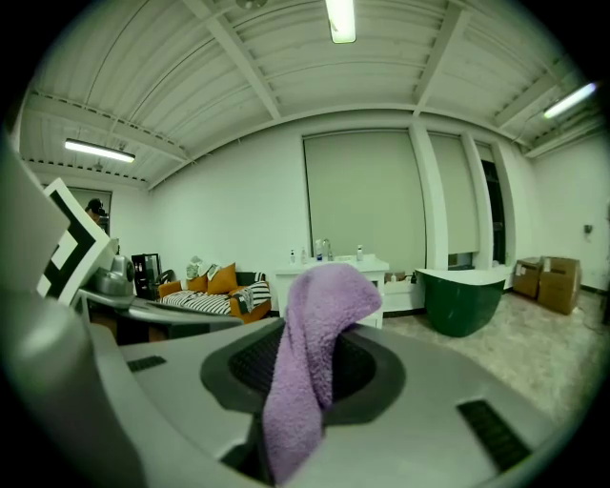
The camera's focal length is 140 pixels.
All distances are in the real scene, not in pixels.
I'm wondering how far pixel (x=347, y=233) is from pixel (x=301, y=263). The direct distance between pixel (x=301, y=263) and pixel (x=347, y=233) works out to 0.698 m.
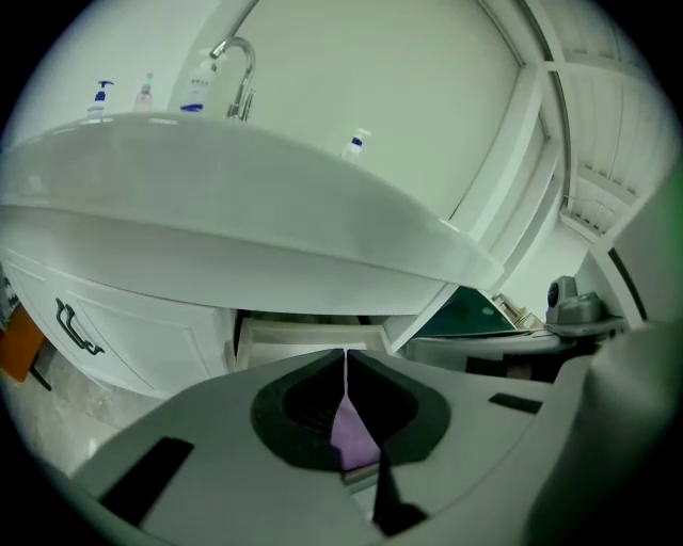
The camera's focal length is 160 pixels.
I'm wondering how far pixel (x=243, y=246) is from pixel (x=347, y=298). The direct distance between pixel (x=347, y=298) and pixel (x=243, y=246) works out to 0.111 m.
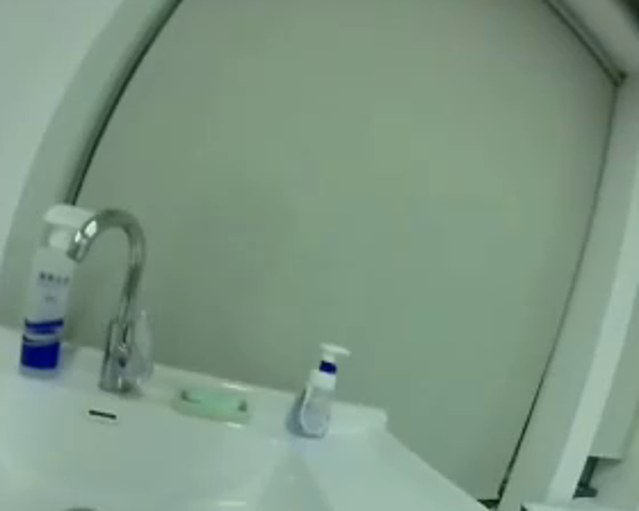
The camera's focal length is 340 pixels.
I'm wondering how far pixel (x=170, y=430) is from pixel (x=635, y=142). The direct distance between pixel (x=635, y=142) and pixel (x=170, y=430) works out to 1.833 m.
